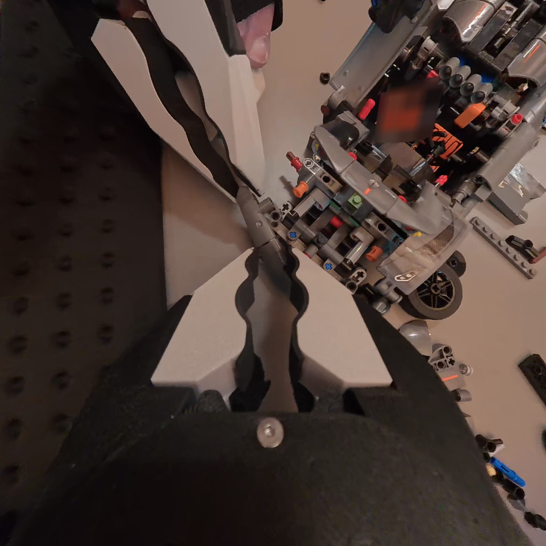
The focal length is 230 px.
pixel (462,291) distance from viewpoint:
0.163 m
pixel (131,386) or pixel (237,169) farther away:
pixel (237,169)
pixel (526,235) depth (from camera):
0.192 m
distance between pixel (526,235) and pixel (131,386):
0.286 m
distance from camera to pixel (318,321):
0.082 m
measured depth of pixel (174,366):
0.067 m
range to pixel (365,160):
0.142 m
